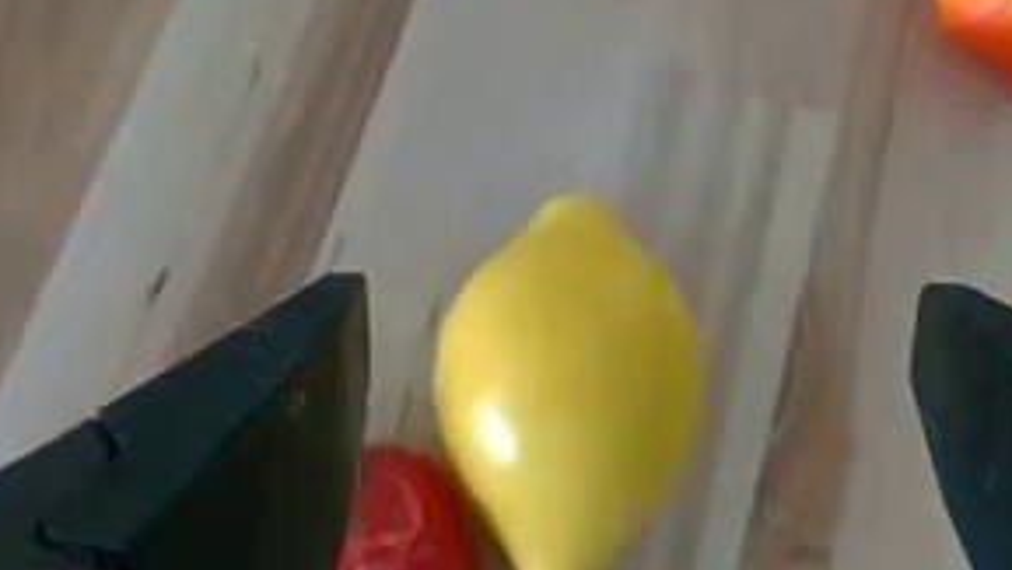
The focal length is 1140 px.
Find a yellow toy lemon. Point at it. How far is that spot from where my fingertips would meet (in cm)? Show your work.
Where the fingertips would meet: at (641, 347), depth ≈ 11.0 cm
Yellow toy lemon: at (572, 337), depth ≈ 16.8 cm
Ahead = object depth − fingertip depth = 16.8 − 11.0 = 5.8 cm
Right of the fingertips ≈ -0.5 cm
Down from the fingertips ≈ 0.9 cm
Total distance = √(ahead² + right² + down²) = √(5.8² + (-0.5)² + 0.9²) = 5.9 cm
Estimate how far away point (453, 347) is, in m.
0.173
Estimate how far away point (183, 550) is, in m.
0.065
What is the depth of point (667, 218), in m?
0.215
